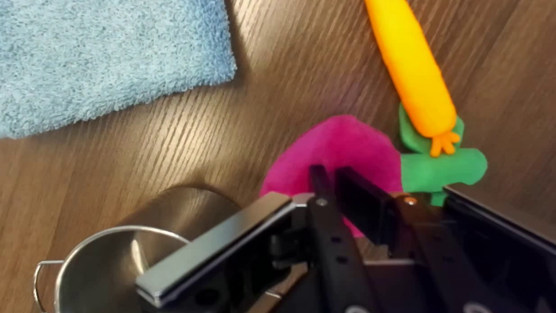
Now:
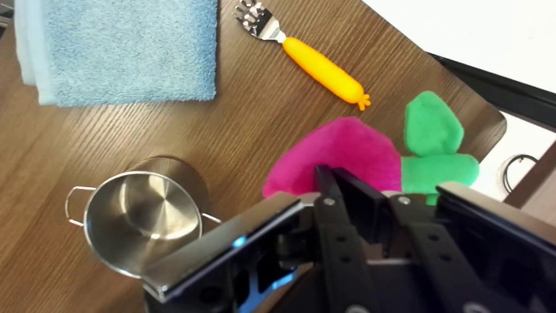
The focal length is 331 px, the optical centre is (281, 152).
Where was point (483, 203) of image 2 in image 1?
on the gripper
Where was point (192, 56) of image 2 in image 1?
[182, 8]
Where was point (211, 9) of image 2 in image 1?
out of view
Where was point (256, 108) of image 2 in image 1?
[310, 79]
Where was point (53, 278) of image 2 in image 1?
out of view
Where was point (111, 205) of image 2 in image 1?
[116, 273]
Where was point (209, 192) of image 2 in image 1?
hidden
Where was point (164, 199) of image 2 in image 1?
hidden
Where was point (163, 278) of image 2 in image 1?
on the gripper
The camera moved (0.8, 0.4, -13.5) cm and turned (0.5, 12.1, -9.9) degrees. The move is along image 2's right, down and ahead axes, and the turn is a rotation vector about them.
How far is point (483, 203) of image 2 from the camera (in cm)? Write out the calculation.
In image 1: it moves with the camera, so can't triangulate
Depth by eye ≈ 11.4 cm
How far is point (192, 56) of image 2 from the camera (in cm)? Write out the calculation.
In image 1: (182, 8)
Lens distortion: small
Corrected for the turn = (182, 8) rotated by (-0.5, -12.1, 9.9) degrees = (130, -23)
Parallax in y = -23 - 56 = -79 px
Pixels from centre = -23 - 152 = -175 px
Depth = (focal length * move down - pixels from centre * move ahead) / parallax = (331 * 0.4 - (-175) * (-13.5)) / (-79) = (132.4 - 2362.5) / (-79) = -2230.1 / (-79) = 28.2 cm
